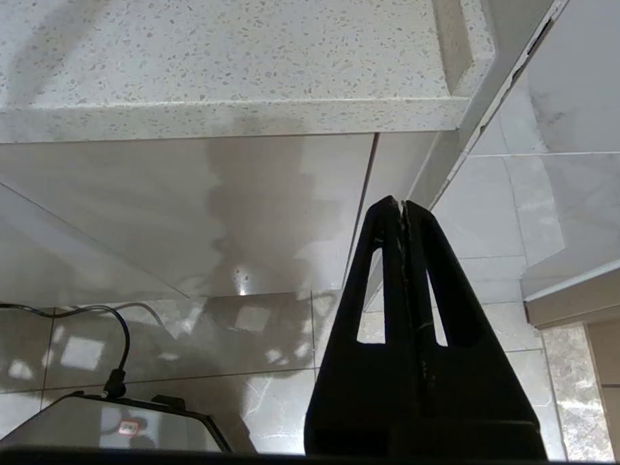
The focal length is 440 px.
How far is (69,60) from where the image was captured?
0.290 meters

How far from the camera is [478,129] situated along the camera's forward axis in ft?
1.012

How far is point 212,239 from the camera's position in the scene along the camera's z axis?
63.8 cm

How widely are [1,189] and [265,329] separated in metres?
0.717

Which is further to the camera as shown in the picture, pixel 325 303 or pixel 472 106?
pixel 325 303

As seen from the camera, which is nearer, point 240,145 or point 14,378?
point 240,145

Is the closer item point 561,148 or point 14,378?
point 561,148

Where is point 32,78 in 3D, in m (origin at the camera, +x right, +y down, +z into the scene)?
(-0.169, -0.095, 0.287)

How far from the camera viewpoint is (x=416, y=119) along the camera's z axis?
1.003ft

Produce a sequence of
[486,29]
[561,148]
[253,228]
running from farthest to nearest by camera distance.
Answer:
[253,228], [561,148], [486,29]

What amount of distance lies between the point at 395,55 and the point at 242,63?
100 mm

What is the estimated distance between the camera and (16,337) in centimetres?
107.5

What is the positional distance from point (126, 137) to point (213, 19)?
10.2cm

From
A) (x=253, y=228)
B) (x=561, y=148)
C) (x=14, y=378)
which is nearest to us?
(x=561, y=148)

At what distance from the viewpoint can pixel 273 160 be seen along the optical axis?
40.7 cm

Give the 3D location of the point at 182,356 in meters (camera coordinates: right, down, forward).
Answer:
(-0.298, 0.294, 1.070)

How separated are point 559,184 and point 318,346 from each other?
0.778 meters

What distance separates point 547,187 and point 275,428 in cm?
87.2

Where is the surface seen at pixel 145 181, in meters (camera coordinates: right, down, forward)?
(-0.159, -0.050, 0.445)

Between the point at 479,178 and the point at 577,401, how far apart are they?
1.080 m

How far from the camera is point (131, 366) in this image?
1.061 metres

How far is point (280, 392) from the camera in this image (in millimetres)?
1066

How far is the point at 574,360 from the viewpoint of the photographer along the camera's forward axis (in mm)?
1150
